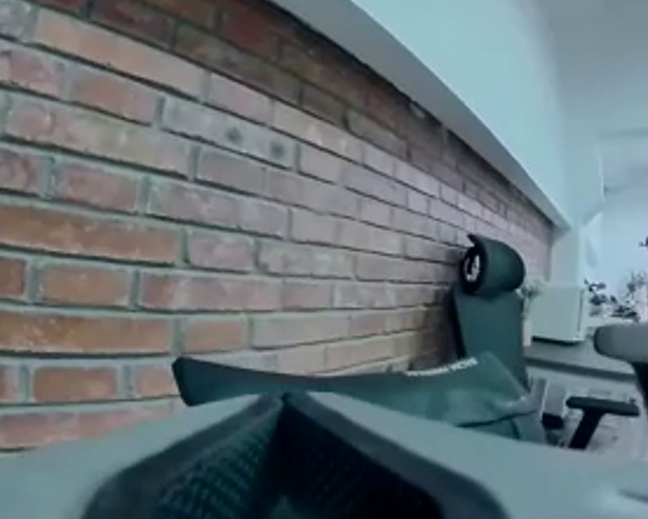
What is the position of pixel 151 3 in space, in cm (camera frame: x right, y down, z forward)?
(-22.5, -34.2, 36.9)

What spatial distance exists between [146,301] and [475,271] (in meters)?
0.95

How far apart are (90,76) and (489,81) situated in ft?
3.22

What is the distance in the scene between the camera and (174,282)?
43.4 centimetres

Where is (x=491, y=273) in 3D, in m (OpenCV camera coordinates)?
(0.448, 0.042, 0.920)

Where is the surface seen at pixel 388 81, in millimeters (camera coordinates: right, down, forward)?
(157, -412, 766)

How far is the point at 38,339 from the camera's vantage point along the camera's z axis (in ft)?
1.03

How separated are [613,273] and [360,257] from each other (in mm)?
4416

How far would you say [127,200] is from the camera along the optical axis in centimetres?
38.2

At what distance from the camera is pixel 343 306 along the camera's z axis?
68.5cm

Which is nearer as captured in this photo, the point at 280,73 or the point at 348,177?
the point at 280,73

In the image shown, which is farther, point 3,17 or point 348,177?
point 348,177

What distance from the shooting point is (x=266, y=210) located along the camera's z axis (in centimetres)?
53.8

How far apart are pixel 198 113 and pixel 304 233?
10.25 inches

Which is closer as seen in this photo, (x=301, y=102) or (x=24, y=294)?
(x=24, y=294)

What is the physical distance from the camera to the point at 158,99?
1.303 ft

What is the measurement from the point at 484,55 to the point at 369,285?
0.74 metres

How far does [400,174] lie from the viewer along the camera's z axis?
0.81 m

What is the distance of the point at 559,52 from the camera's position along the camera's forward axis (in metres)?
1.95

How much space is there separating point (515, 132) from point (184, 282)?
113.3cm

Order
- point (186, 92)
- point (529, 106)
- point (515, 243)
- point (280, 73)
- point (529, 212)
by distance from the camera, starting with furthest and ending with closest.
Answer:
point (529, 212) → point (515, 243) → point (529, 106) → point (280, 73) → point (186, 92)

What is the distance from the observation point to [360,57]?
61.4 cm

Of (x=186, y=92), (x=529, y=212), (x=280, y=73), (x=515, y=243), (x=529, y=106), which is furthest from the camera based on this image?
(x=529, y=212)
